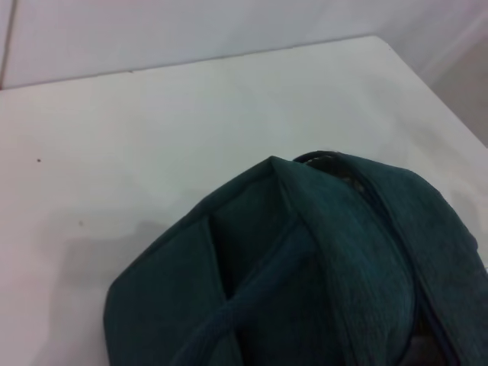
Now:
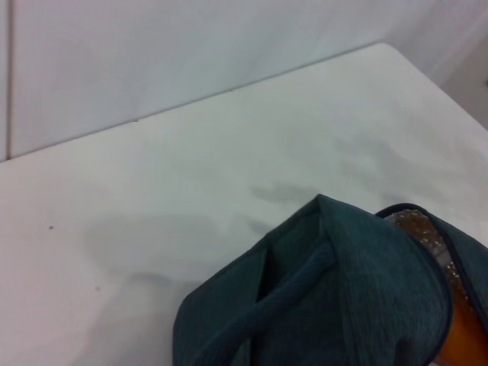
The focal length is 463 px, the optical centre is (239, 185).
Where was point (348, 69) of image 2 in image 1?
[338, 55]
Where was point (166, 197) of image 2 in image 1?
[156, 147]
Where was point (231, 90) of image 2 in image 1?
[225, 58]
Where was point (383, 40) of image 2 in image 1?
[374, 33]
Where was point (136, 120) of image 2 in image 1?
[131, 72]
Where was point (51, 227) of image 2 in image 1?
[38, 159]
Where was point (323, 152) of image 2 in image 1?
[310, 127]
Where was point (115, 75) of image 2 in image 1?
[116, 16]
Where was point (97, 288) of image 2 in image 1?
[83, 222]
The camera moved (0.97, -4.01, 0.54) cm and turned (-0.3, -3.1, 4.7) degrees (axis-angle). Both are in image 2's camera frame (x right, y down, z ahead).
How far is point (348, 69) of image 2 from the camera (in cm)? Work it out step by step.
Same point in image 1: (338, 55)
Lens distortion: small
With the camera's turn undone = (338, 55) rotated by (0.3, 3.1, -4.7) degrees = (353, 42)
Shift in y = 42 - 69 = -27 px
Pixels from centre = 42 - 185 = -143 px
Depth = (focal length · move down - pixels from centre · move ahead) / shift = (463 · (-4.01) - (-143) · 0.54) / (-27) = (-1856.63 - (-77.22)) / (-27) = -1779.41 / (-27) = 65.9 cm
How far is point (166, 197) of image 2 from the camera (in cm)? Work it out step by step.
Same point in image 1: (156, 147)
Lens distortion: small
With the camera's turn undone = (156, 147) rotated by (0.3, 3.1, -4.7) degrees = (179, 151)
Shift in y = 151 - 197 = -46 px
Pixels from centre = 151 - 185 = -34 px
Depth = (focal length · move down - pixels from centre · move ahead) / shift = (463 · (-4.01) - (-34) · 0.54) / (-46) = (-1856.63 - (-18.36)) / (-46) = -1838.27 / (-46) = 40.0 cm
